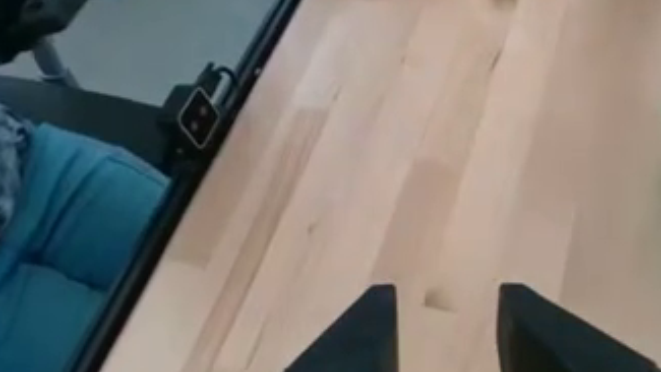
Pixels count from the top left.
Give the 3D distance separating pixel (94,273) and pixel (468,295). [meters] 0.506 m.
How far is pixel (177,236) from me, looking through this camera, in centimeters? 57.9 cm.
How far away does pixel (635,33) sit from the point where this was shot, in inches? 22.8 in.
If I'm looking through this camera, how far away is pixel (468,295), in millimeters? 475 mm.
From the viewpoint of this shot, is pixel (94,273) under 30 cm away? No.
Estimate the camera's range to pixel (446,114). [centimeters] 58.1 cm.
